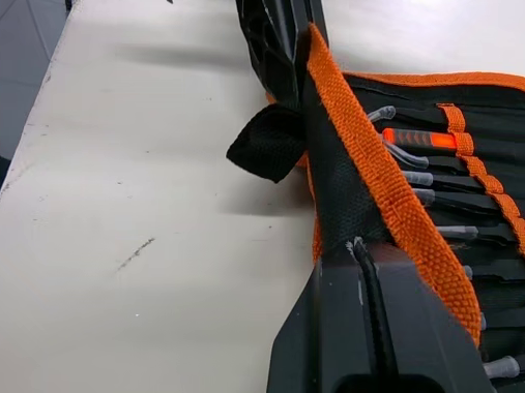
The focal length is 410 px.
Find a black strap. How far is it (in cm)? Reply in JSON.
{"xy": [264, 144], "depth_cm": 14.5}
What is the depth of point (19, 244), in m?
0.118
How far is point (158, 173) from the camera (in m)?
0.145
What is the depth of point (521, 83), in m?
0.226
